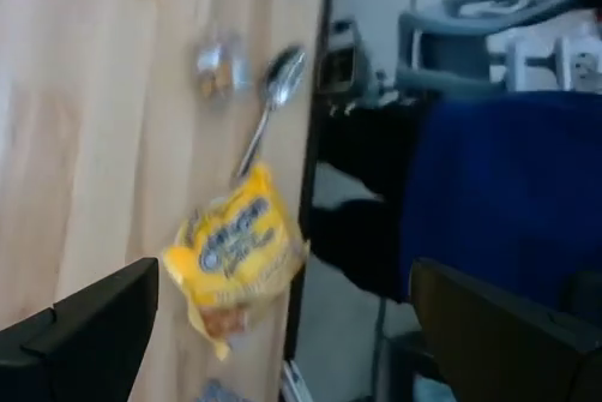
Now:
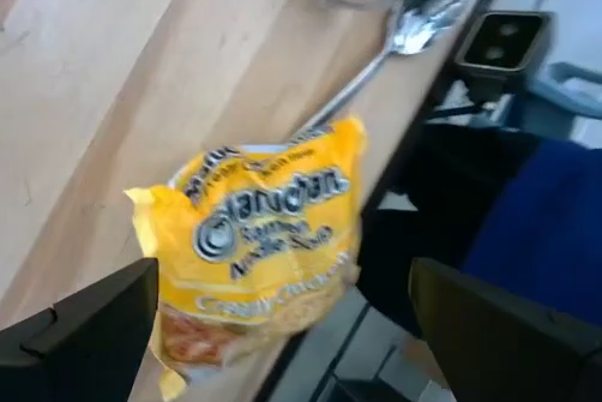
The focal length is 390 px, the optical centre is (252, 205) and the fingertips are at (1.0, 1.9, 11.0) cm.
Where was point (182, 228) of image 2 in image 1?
[191, 263]
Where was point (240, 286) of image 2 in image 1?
[234, 280]
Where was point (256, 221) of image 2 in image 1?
[228, 242]
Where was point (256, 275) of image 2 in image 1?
[240, 271]
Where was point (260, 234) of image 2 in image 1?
[234, 248]
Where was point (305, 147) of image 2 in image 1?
[239, 190]
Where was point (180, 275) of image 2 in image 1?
[200, 287]
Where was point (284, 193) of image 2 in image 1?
[237, 221]
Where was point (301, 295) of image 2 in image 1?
[272, 272]
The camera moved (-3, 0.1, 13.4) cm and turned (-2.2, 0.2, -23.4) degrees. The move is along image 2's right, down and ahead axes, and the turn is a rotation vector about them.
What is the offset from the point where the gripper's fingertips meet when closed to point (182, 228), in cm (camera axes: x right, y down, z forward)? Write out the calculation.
Match in image 1: (191, 263)
Lens distortion: small
Corrected for the turn = (191, 263) rotated by (2.2, -0.2, 23.4) degrees = (175, 219)
Parallax in y = 219 - 228 = -9 px, too small to triangulate
Depth by eye ~ 15.0 cm
Right of the camera = (x - centre x) * depth / focal length = (182 - 252) * 15.0 / 390 = -2.7 cm
Down from the camera = (y - centre y) * depth / focal length = (228 - 205) * 15.0 / 390 = 0.9 cm
Offset = (right, down, depth) - fingertips = (-2.7, 0.9, 15.0) - (1.0, 1.9, 11.0) = (-3.7, -1.0, 4.0) cm
Between the fingers? no
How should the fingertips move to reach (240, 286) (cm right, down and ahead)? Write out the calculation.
Match in image 1: (234, 280)
Lens distortion: small
Corrected for the turn = (234, 280) rotated by (2.2, -0.2, 23.4) degrees = (208, 252)
Parallax in y = 252 - 286 = -34 px
Pixels from centre = 252 - 205 = 47 px
Depth = (focal length * move down - pixels from centre * move ahead) / parallax = (390 * 0.1 - 47 * 13.4) / (-34) = (39 - 629.8) / (-34) = -590.8 / (-34) = 17.4 cm
Right of the camera = (x - centre x) * depth / focal length = (240 - 252) * 17.4 / 390 = -0.5 cm
Down from the camera = (y - centre y) * depth / focal length = (286 - 205) * 17.4 / 390 = 3.6 cm
Offset = (right, down, depth) - fingertips = (-0.5, 3.6, 17.4) - (1.0, 1.9, 11.0) = (-1.5, 1.7, 6.4) cm
Between the fingers? no
